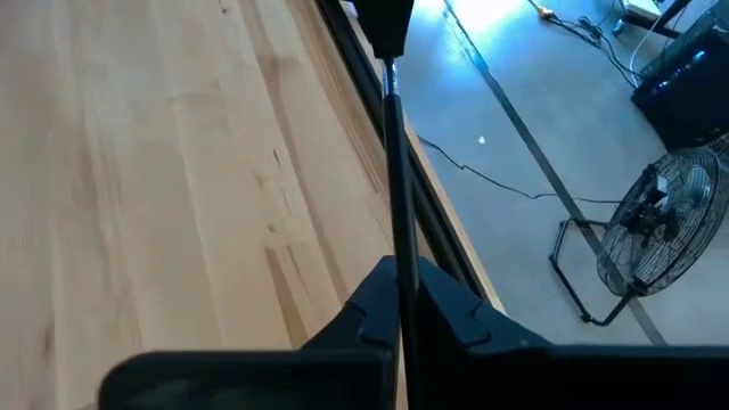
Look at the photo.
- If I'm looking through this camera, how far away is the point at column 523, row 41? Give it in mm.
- That's 2250 mm.
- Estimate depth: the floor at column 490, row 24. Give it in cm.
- 223.2 cm.
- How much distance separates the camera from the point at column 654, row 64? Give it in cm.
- Maybe 237.7 cm.
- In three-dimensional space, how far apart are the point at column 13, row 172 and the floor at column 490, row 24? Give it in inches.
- That's roughly 96.4 in.
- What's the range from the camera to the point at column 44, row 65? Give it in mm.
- 309 mm, roughly.
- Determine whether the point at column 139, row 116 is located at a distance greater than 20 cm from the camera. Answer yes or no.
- Yes
